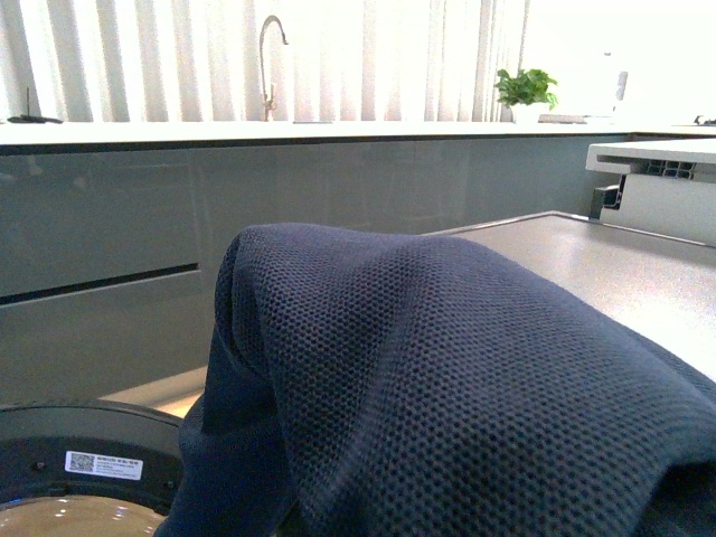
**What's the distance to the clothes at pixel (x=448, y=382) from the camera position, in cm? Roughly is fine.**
Around 6 centimeters.

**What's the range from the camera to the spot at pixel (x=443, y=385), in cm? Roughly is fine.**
Its depth is about 6 centimeters.

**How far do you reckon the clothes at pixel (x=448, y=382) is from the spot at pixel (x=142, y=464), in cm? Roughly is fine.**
About 48 centimeters, straight-line.

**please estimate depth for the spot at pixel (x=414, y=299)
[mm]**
The depth is 68 millimeters.

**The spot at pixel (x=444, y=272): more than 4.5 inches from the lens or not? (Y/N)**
N

